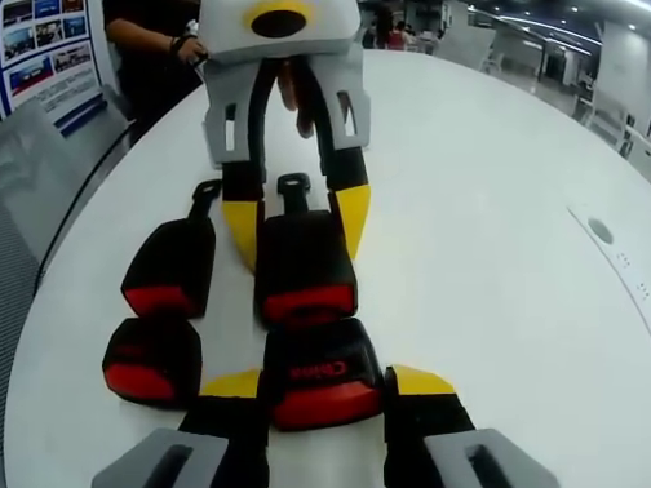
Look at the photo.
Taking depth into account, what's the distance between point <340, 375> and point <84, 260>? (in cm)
26.8
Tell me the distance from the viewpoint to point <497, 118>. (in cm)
41.4
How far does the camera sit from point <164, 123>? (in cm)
48.0
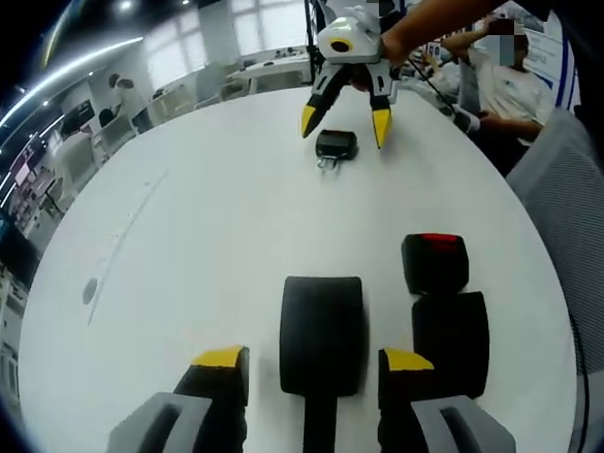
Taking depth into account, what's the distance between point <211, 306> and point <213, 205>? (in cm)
13.2
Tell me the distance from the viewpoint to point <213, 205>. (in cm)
25.3
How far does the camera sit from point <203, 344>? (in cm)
14.3
